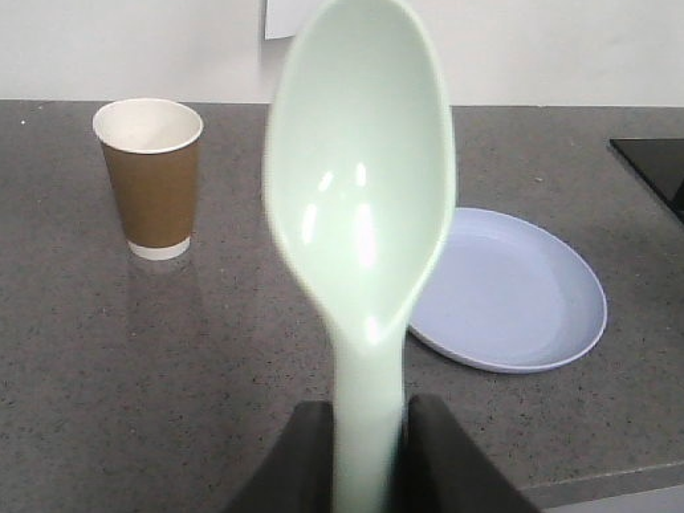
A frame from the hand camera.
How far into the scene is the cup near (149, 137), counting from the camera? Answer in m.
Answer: Depth: 0.602 m.
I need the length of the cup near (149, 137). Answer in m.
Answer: I'd put the cup near (149, 137) at 0.148 m.
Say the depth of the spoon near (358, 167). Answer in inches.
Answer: It's 5.6 in away.
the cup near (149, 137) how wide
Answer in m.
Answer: Somewhere near 0.071 m.
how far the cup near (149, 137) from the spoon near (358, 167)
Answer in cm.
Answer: Best guess: 51.3 cm.
